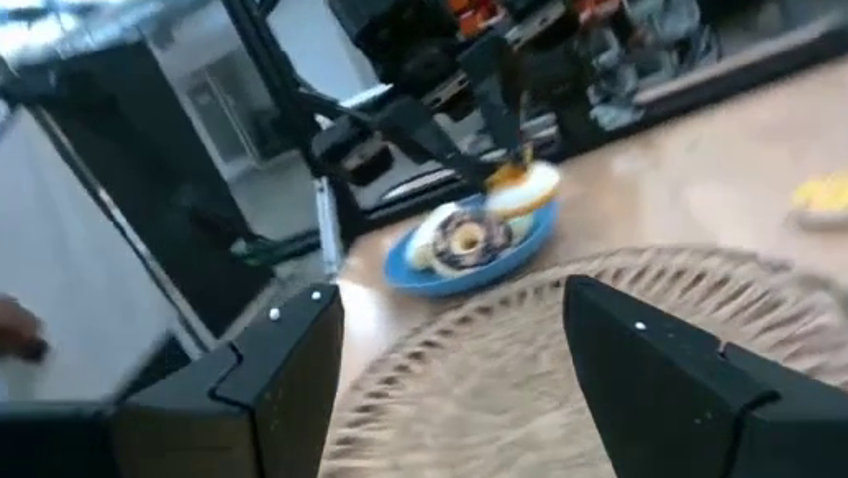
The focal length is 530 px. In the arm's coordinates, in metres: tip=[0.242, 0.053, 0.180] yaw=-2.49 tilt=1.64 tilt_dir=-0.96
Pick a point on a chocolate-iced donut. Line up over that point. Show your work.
Chocolate-iced donut: at (473, 235)
Where the gripper would land: below the image
Error right in the image ≈ -0.006 m
Error up in the image ≈ 0.391 m
Image right, in the arm's axes = (cos(yaw), sin(yaw)) = (cos(-2.49), sin(-2.49)) = (-0.795, -0.606)
Image up, in the arm's axes = (-sin(yaw), cos(yaw)) = (0.606, -0.795)
Move = error right · image right + error up · image up = -0.006 · (-0.795, -0.606) + 0.391 · (0.606, -0.795) = (0.242, -0.307) m
Goal = tip + move = (0.242, 0.053) + (0.242, -0.307) = (0.484, -0.254) m
Distance to move = √(0.242² + (-0.307)²) = 0.391 m
Lined up to begin with (within 0.02 m)? 0.391 ≥ 0.02, so no
